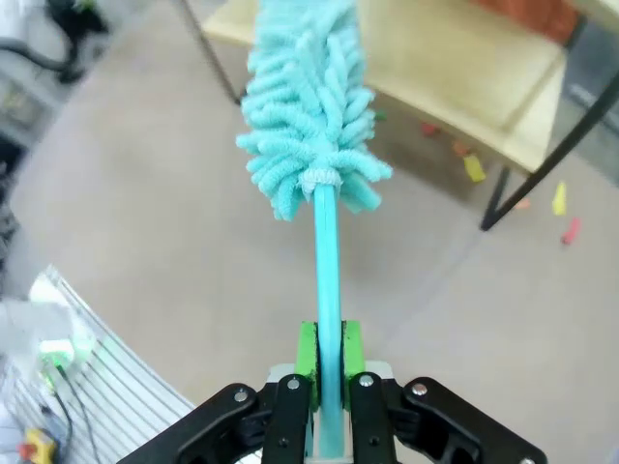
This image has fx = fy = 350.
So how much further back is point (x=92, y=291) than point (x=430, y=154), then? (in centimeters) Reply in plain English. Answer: The difference in camera distance, point (x=92, y=291) minus point (x=430, y=154), is 8.1 cm.
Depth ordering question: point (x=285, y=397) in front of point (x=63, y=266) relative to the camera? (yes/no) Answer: Yes
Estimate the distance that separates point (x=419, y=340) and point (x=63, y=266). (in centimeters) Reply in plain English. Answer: Between point (x=419, y=340) and point (x=63, y=266), the distance is 59.4 cm.
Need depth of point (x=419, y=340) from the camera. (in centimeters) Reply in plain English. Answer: Point (x=419, y=340) lies at roughly 38.4 cm from the camera.
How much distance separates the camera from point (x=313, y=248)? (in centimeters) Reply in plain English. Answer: In this image, the depth of point (x=313, y=248) is roughly 44.1 cm.
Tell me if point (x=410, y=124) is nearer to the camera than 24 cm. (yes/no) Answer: No
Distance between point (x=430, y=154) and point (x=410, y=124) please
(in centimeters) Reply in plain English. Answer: In the real scene, point (x=430, y=154) and point (x=410, y=124) are separated by 5.3 cm, point to point.
